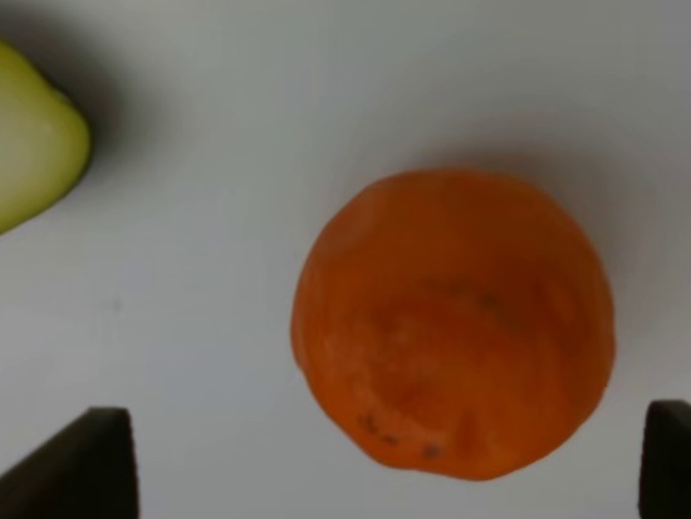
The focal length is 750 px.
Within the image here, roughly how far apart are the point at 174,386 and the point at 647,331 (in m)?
0.137

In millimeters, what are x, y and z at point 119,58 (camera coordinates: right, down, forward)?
(-61, -54, 207)

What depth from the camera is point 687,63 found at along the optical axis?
0.583 feet

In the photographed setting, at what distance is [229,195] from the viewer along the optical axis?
0.694 ft

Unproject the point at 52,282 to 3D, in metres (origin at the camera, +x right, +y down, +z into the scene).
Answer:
(-0.088, 0.007, 0.231)

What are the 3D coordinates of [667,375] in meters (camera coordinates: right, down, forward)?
(0.085, 0.030, 0.199)

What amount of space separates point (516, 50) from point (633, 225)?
2.07 inches

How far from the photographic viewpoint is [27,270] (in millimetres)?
232

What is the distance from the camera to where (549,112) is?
0.614 feet

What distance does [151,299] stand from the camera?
0.226 metres

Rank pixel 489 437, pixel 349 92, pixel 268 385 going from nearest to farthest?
pixel 489 437 → pixel 349 92 → pixel 268 385

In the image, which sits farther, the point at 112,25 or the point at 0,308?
the point at 0,308

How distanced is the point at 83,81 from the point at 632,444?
7.09 inches

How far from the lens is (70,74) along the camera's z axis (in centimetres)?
21.2

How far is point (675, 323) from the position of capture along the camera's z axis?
0.195 metres

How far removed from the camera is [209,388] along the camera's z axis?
230mm

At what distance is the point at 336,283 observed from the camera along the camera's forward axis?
0.490ft

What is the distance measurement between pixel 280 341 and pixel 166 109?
72 millimetres

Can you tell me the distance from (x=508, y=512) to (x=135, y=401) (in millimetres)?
117

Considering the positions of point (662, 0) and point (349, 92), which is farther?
point (349, 92)

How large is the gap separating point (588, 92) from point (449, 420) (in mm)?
93

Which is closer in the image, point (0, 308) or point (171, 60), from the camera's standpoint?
point (171, 60)

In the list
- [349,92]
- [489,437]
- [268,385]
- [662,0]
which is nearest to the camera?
[489,437]
